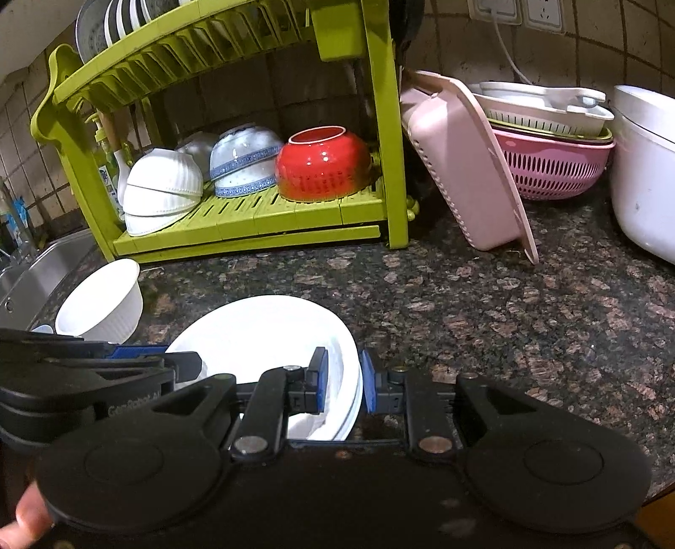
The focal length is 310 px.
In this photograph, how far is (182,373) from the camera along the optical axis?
15.3 cm

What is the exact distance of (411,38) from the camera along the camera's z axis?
0.740 ft

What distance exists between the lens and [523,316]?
241 mm

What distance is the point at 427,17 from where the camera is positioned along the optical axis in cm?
38.5

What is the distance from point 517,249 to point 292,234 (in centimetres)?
25.3

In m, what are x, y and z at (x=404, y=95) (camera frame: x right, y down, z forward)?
(0.071, -0.220, 0.332)

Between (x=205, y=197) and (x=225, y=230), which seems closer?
(x=225, y=230)

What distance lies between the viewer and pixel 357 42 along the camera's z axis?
0.229m

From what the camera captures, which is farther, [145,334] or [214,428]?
[145,334]

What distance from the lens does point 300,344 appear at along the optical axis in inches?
7.06

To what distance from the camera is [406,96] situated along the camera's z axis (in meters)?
0.324

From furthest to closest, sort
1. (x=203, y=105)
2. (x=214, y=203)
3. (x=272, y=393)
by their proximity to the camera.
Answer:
(x=203, y=105) → (x=214, y=203) → (x=272, y=393)

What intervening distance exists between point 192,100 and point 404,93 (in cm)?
41.7

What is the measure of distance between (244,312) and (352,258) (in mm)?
176

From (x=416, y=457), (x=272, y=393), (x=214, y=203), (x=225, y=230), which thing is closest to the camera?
(x=416, y=457)

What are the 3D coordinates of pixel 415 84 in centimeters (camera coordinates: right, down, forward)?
(8.8, -24.3, 33.7)

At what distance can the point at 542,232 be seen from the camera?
1.086 feet

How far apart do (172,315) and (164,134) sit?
1.258 feet

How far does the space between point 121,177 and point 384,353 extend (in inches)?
19.95

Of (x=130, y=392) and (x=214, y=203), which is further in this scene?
(x=214, y=203)

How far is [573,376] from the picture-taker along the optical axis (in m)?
0.185

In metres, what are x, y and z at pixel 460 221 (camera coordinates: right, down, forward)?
(0.115, -0.056, 0.297)

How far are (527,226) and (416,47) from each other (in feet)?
1.305
